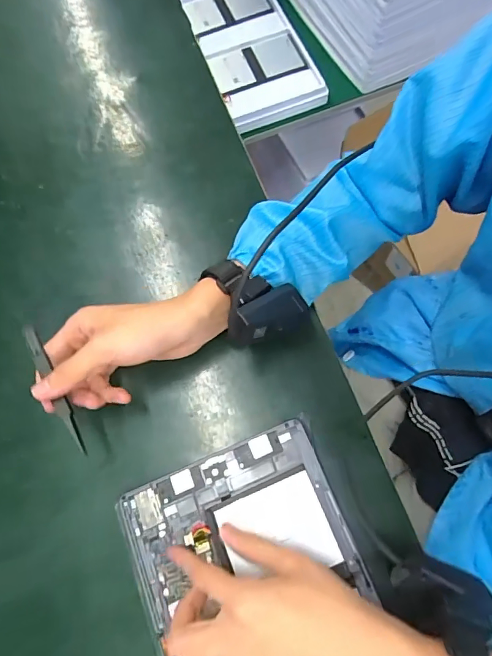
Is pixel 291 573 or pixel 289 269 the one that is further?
pixel 289 269

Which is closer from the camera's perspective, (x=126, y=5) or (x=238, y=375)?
(x=238, y=375)

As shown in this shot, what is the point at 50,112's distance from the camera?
500 millimetres

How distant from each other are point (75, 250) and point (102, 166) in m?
0.102

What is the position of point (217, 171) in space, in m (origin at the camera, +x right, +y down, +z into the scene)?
(-0.032, -0.177, 0.474)

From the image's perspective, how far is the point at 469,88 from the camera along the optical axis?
29.6cm

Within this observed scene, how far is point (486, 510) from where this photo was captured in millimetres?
463

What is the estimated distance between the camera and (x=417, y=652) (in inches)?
10.84

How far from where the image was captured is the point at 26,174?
0.476m

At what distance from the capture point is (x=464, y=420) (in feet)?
1.550

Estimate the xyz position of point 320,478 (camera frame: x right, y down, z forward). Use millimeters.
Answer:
(63, 126, 375)

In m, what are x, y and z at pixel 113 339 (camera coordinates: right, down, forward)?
(-0.099, 0.007, 0.328)

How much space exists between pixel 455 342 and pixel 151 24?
0.520m

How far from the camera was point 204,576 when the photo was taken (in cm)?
32.3

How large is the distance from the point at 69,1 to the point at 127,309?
48.2 centimetres

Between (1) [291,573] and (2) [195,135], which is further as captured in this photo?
(2) [195,135]

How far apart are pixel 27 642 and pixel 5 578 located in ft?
0.160

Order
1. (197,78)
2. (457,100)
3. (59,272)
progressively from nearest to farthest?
(457,100) < (59,272) < (197,78)

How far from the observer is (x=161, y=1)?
1.735ft

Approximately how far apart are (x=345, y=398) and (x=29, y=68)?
0.536m

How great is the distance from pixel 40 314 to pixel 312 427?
282 mm

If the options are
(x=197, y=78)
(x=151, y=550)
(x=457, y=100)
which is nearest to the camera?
(x=457, y=100)

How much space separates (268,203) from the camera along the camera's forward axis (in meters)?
0.390
